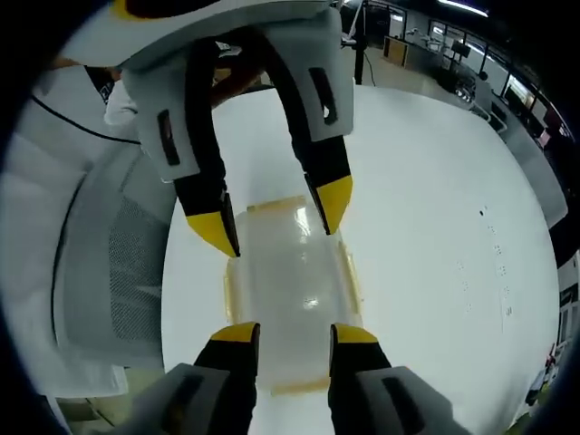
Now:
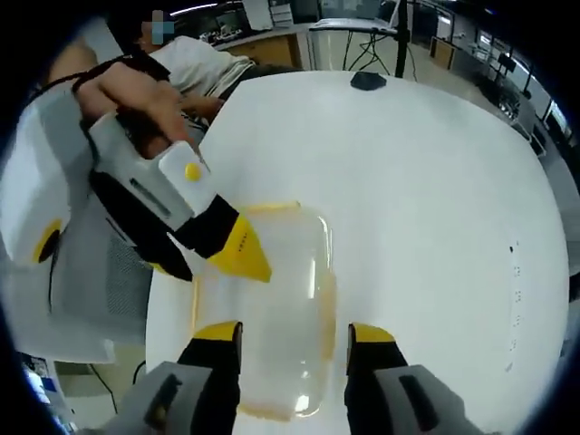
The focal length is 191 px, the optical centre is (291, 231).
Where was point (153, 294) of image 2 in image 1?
[165, 312]
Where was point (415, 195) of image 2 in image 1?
[390, 184]
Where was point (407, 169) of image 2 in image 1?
[379, 165]
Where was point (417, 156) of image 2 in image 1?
[386, 152]
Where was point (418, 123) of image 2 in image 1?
[383, 124]
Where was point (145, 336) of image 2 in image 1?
[162, 358]
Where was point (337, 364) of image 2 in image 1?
hidden
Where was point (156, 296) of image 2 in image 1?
[169, 313]
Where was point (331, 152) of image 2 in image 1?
hidden
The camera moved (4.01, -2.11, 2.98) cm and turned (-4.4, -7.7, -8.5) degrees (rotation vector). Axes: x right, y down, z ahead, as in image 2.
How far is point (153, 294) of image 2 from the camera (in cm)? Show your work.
Match in image 1: (165, 312)
Lens distortion: too large to triangulate
Depth: about 22.4 cm
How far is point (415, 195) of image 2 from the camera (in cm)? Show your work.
Match in image 1: (390, 184)
Lens distortion: too large to triangulate
Depth: about 21.7 cm
